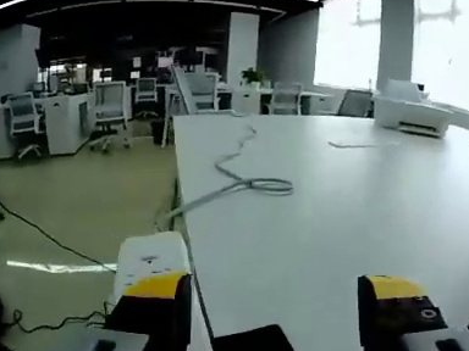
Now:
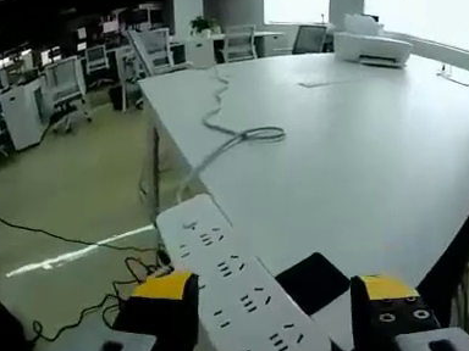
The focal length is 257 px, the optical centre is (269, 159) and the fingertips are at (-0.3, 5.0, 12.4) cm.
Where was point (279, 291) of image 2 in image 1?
out of view
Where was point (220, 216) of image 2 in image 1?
[184, 258]
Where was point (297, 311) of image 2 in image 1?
out of view
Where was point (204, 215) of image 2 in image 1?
[166, 252]
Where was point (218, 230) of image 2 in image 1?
[172, 271]
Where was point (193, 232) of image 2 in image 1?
[147, 265]
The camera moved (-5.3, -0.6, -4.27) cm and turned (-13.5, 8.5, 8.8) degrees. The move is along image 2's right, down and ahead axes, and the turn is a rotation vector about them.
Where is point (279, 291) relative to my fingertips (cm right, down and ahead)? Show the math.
Match in image 1: out of view, so can't triangulate
Depth ≈ 19.3 cm
Right of the camera ≈ 0.8 cm
Down from the camera ≈ 11.0 cm
Offset = (right, down, depth) - fingertips = (0.8, 11.0, 19.3) - (-0.3, 5.0, 12.4) = (1.1, 6.0, 6.9) cm
Between the fingers? no
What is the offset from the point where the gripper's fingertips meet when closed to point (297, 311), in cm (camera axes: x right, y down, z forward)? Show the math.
Match in image 1: out of view, so can't triangulate
Depth ≈ 17.5 cm
Right of the camera ≈ 2.2 cm
Down from the camera ≈ 11.9 cm
Offset = (right, down, depth) - fingertips = (2.2, 11.9, 17.5) - (-0.3, 5.0, 12.4) = (2.5, 6.9, 5.1) cm
Between the fingers? no
